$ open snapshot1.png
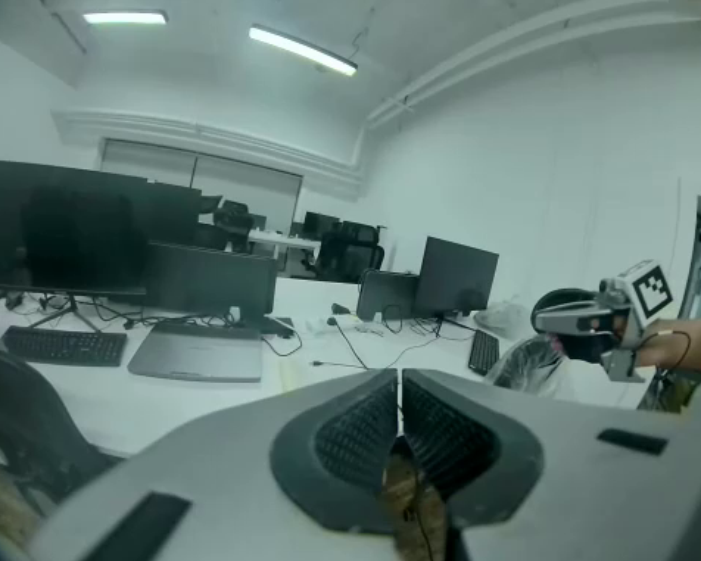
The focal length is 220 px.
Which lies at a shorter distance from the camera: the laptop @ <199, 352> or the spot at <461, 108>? the laptop @ <199, 352>
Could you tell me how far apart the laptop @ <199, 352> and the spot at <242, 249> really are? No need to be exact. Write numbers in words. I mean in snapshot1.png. two hundred seventy centimetres
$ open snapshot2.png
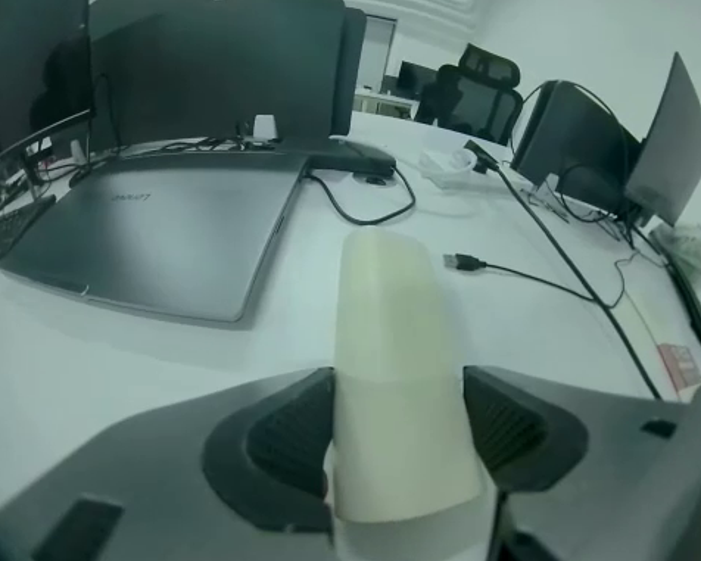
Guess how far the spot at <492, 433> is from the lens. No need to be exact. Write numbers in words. seven centimetres
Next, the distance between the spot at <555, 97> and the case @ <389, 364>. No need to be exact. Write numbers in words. fifty-five centimetres
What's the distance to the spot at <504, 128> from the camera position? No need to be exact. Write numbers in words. eighty-seven centimetres
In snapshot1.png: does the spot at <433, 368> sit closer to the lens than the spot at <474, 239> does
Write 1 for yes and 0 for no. 1
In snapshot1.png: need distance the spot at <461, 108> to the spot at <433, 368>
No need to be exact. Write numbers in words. two hundred forty-seven centimetres
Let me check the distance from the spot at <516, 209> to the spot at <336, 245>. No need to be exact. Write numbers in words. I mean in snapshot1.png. one hundred forty-one centimetres
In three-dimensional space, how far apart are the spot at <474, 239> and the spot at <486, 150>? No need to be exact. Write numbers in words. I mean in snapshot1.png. eighty centimetres
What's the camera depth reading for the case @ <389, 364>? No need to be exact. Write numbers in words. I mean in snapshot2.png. ten centimetres
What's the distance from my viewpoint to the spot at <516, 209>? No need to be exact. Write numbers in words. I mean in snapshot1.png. one hundred twenty-six centimetres
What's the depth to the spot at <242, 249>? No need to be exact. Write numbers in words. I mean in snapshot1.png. three hundred one centimetres
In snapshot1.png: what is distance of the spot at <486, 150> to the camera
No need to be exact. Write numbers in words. one hundred forty-seven centimetres
